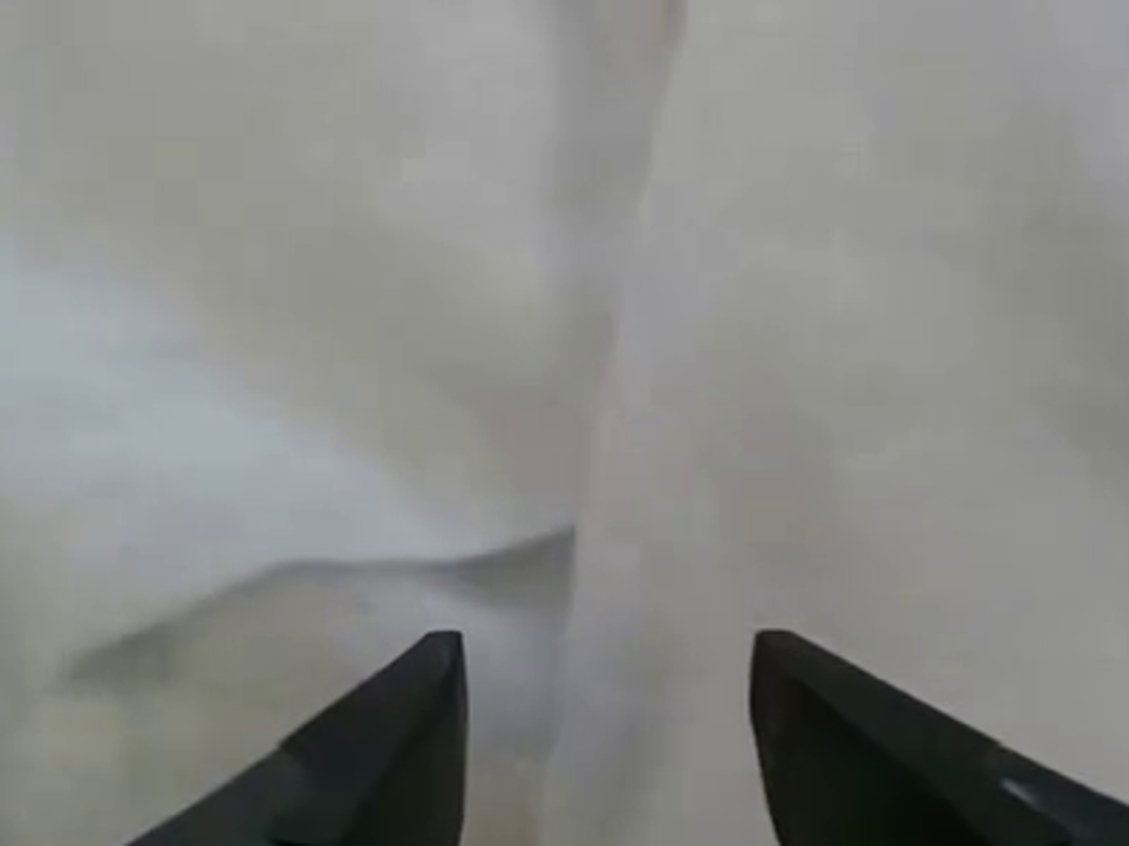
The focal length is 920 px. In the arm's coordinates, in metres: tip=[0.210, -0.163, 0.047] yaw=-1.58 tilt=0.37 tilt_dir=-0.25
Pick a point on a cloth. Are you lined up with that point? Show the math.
Cloth: pixel (128, 295)
Where the gripper would land: (567, 640)
Offset right in the image ~ -0.068 m
Offset up in the image ~ 0.054 m
Image right, in the arm's axes = (cos(yaw), sin(yaw)) = (cos(-1.58), sin(-1.58)) = (-0.009, -1.000)
Image up, in the arm's axes = (-sin(yaw), cos(yaw)) = (1.000, -0.009)
Move = offset right * image right + offset up * image up = -0.068 * (-0.009, -1.000) + 0.054 * (1.000, -0.009) = (0.055, 0.068) m
Goal = tip + move = (0.210, -0.163) + (0.055, 0.068) = (0.265, -0.095) m
Length of the move = sqrt(0.055**2 + 0.068**2) = 0.087 m
Lined up (within 0.02 m)? 0.087 >= 0.02, so no
